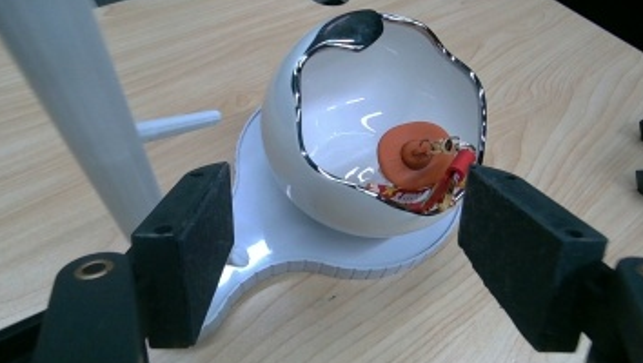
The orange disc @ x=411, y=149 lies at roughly 210 millimeters from the camera.
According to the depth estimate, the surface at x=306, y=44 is 202 millimeters from the camera.
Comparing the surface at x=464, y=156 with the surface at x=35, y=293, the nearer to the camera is the surface at x=464, y=156.
